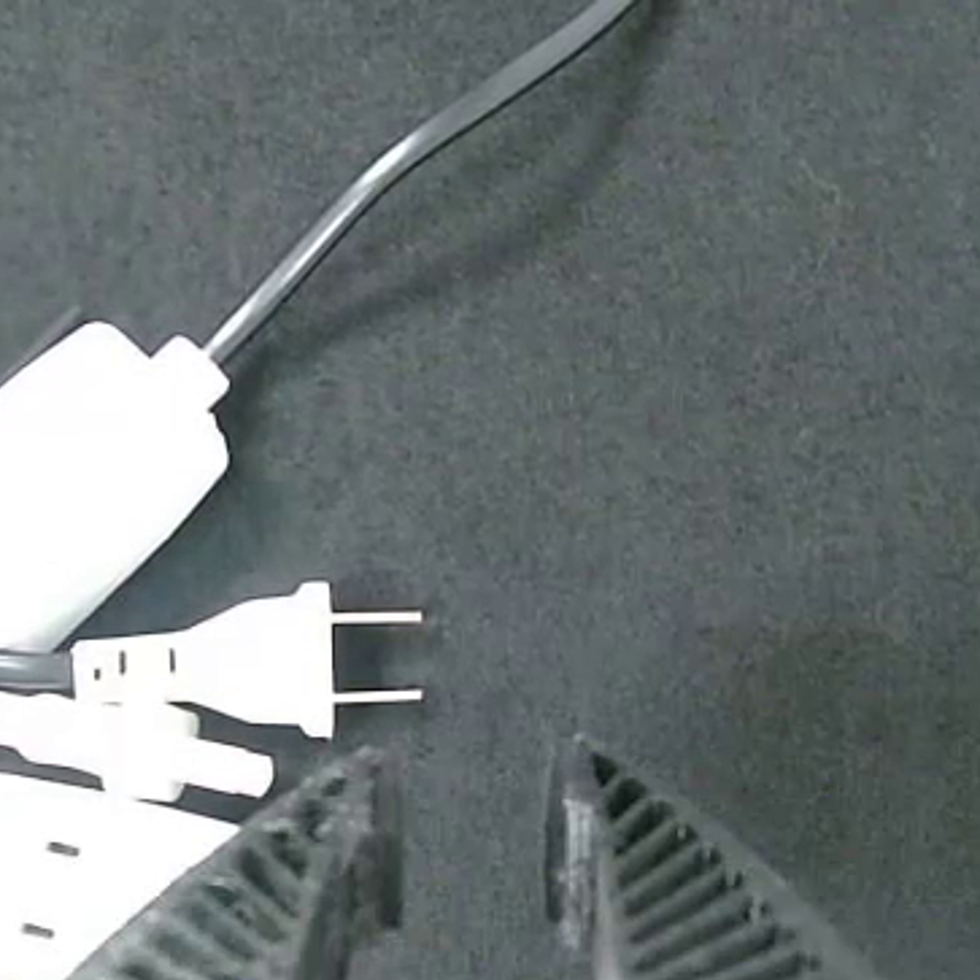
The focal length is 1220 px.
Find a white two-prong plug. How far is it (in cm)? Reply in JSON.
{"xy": [255, 662], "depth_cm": 18.3}
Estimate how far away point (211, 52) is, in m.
0.215
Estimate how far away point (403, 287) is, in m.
0.209
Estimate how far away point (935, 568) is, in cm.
20.4
